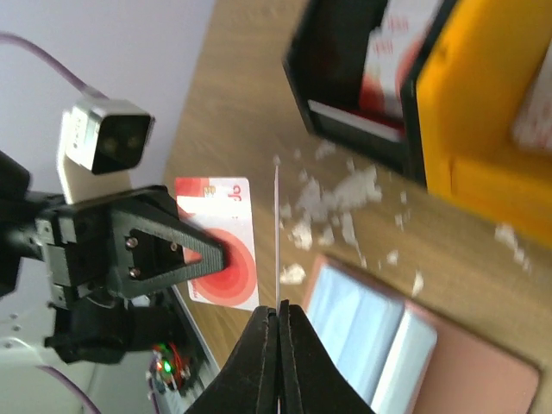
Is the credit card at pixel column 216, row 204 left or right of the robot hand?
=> Left.
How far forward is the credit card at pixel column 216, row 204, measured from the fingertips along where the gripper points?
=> 0.113 m.
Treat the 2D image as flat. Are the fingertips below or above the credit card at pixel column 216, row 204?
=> Below.
